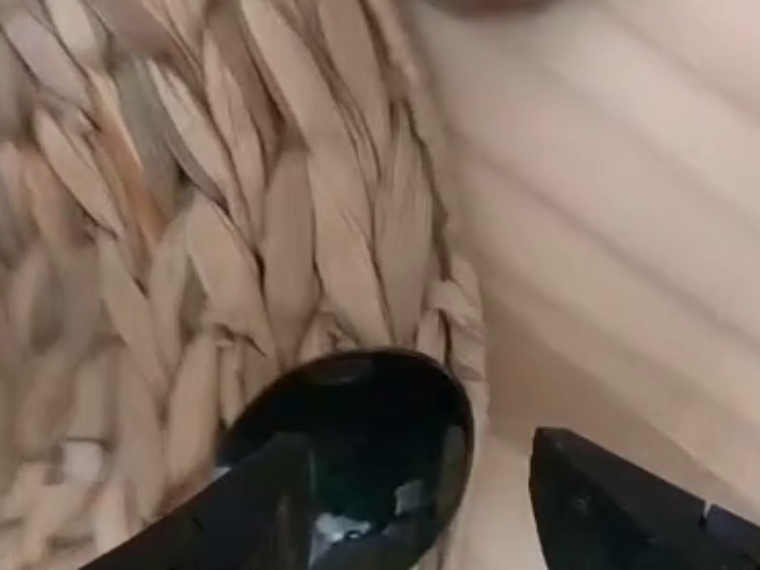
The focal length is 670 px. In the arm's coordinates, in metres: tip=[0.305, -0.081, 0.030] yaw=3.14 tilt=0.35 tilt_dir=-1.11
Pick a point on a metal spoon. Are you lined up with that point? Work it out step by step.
Metal spoon: at (357, 472)
Where the gripper would land: (438, 422)
Error right in the picture ≈ -0.015 m
Error up in the picture ≈ -0.010 m
Picture right, in the arm's axes = (cos(yaw), sin(yaw)) = (cos(3.14), sin(3.14)) = (-1.000, 0.002)
Picture up, in the arm's axes = (-sin(yaw), cos(yaw)) = (-0.002, -1.000)
Move = error right · picture right + error up · picture up = -0.015 · (-1.000, 0.002) + (-0.010) · (-0.002, -1.000) = (0.015, 0.010) m
New position = tip + move = (0.305, -0.081) + (0.015, 0.010) = (0.320, -0.071) m
Length of the move = √(0.015² + 0.010²) = 0.018 m
Lined up (within 0.02 m)? 0.018 < 0.02, so yes
